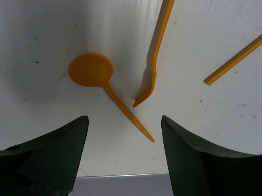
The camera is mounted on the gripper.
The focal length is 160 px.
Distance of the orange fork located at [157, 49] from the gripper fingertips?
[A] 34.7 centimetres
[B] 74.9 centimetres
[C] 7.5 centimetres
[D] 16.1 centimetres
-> C
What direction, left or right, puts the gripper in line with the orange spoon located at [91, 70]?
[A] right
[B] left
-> B
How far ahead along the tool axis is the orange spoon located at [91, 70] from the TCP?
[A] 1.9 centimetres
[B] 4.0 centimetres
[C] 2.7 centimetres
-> B
